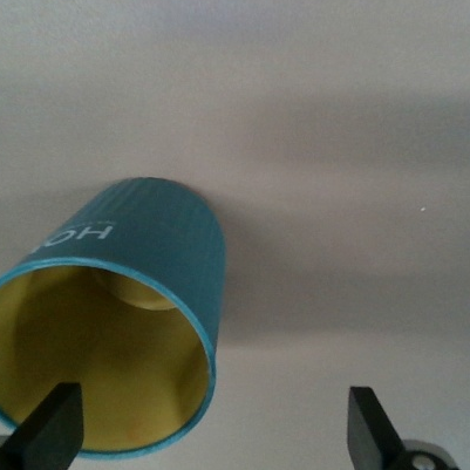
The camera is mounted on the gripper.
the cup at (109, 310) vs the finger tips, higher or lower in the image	Higher.
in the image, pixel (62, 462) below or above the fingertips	Below.
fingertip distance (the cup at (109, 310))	10 centimetres.
